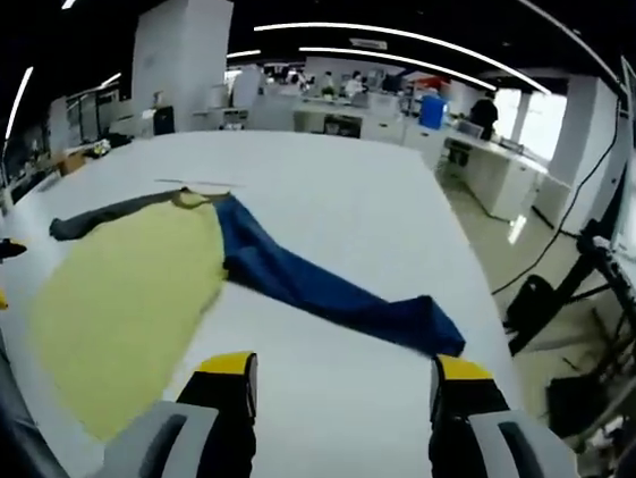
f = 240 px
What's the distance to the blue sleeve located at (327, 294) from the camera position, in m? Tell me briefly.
From the lens, the blue sleeve located at (327, 294) is about 0.248 meters away.
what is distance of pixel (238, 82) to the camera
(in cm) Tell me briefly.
The distance from the camera to pixel (238, 82) is 203.6 centimeters.
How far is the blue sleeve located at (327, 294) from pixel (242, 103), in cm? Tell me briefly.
The Euclidean distance from the blue sleeve located at (327, 294) to pixel (242, 103) measures 256.6 centimeters.
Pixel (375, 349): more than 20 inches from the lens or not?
no
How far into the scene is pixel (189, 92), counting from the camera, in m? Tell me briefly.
The camera is separated from pixel (189, 92) by 2.235 meters.
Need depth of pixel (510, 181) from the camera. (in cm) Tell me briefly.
Along the camera's viewing axis, pixel (510, 181) is 193.9 centimeters out.
